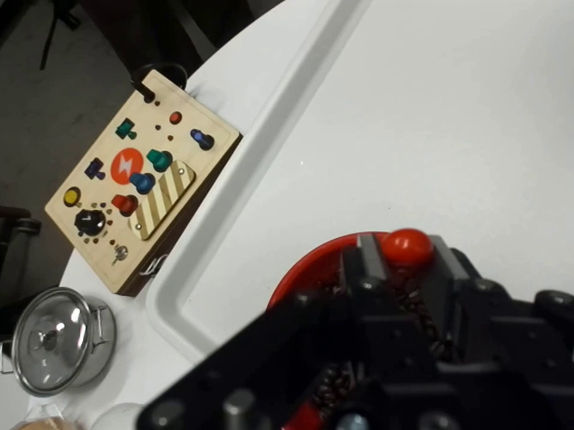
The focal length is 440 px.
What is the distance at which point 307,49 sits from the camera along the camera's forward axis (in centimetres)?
41.6

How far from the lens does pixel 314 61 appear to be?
420 mm

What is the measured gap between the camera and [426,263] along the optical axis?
0.157 m

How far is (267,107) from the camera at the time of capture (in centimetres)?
41.2

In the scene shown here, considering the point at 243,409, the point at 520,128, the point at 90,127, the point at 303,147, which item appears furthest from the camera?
the point at 90,127

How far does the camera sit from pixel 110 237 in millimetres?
439

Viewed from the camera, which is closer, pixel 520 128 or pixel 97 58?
pixel 520 128

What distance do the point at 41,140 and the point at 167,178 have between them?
1479 millimetres

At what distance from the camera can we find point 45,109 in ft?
5.596

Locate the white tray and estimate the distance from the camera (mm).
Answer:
[473,119], 351 mm

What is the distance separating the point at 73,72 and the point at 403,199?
168.9cm

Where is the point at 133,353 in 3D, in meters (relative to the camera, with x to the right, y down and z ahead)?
(-0.145, 0.132, 0.426)

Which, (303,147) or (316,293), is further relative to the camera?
(303,147)

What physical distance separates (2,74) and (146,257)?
1884 mm

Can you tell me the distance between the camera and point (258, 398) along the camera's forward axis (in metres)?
0.091

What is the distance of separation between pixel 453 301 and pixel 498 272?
0.687ft

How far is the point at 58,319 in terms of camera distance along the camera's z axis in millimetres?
425

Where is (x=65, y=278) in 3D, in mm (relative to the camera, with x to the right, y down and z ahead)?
(-236, 68, 488)
